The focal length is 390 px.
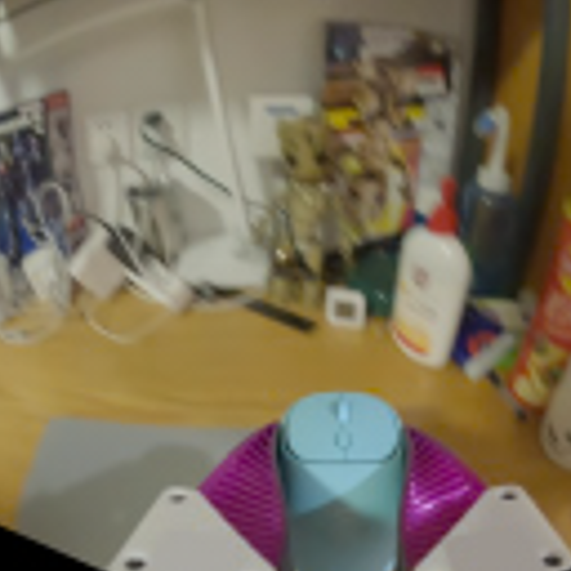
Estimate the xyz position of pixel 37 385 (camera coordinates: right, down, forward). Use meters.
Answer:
(-0.306, 0.120, 0.390)

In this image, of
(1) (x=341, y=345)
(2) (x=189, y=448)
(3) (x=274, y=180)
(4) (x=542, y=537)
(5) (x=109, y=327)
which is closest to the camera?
(4) (x=542, y=537)

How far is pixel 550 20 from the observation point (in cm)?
27.6

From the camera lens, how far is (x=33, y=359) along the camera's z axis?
0.43 metres

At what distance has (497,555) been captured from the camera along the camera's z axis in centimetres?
6.3

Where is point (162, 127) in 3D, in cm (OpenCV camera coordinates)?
(-19.5, -24.0, 54.6)

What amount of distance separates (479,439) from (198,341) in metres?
0.33

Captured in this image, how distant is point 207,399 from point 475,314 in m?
0.32

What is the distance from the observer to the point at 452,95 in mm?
461

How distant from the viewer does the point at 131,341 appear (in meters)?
0.46

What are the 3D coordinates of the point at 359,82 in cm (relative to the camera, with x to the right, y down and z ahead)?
(9.0, -26.8, 45.9)

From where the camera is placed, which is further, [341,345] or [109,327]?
[109,327]

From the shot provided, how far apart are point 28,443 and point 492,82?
76.7 cm

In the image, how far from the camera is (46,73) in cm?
48.8

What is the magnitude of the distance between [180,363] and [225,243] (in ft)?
0.82

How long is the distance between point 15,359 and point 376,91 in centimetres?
60.9

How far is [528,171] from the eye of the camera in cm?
38.7

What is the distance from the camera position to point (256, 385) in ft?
1.30

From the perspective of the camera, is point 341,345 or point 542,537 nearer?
point 542,537

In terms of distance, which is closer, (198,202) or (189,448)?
(189,448)

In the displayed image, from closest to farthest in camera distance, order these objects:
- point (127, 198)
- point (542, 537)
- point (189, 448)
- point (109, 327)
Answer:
point (542, 537) → point (189, 448) → point (109, 327) → point (127, 198)

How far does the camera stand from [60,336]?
0.47 meters

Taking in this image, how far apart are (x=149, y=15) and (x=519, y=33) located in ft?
1.76
